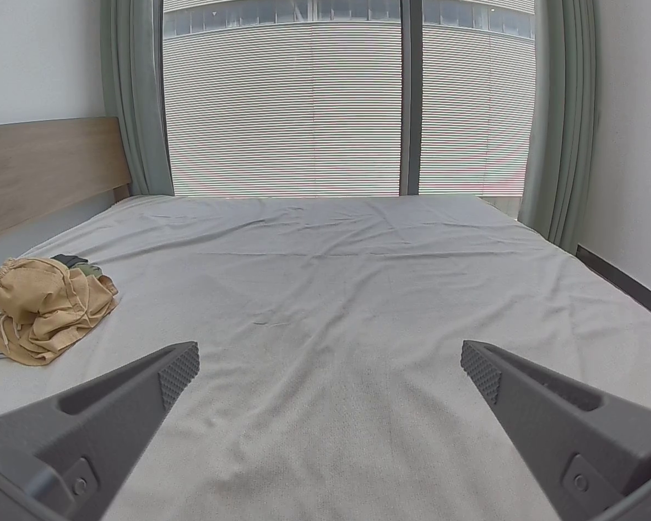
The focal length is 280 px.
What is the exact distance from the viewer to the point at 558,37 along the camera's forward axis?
92.4 cm

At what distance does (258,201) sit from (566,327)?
1.297m

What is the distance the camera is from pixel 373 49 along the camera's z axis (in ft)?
4.087

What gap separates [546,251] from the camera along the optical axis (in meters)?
0.794

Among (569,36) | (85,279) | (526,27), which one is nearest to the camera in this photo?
(85,279)

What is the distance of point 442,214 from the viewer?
44.73 inches

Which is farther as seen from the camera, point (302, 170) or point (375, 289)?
point (302, 170)

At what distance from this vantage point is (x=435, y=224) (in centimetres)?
104.0

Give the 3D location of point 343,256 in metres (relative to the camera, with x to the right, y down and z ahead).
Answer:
(0.052, -0.010, 0.833)

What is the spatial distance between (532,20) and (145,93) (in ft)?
7.288

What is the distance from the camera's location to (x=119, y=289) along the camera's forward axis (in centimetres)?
65.7

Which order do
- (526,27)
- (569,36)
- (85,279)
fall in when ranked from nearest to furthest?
(85,279), (569,36), (526,27)

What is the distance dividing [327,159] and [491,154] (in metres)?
0.933

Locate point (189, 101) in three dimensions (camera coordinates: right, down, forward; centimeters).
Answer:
(-78.6, -87.3, 135.8)

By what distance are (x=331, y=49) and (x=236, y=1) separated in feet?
2.040

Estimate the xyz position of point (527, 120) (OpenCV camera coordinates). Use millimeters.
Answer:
(1160, -743, 1273)

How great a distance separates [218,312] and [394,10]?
1.648 m

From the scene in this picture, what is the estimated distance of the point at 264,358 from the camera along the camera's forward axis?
49.5cm

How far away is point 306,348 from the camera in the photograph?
514 mm

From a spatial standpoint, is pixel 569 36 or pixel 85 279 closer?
pixel 85 279

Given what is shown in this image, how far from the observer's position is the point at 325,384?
44.2 centimetres

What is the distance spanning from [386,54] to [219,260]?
134.3cm

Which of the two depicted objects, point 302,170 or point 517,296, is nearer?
point 517,296
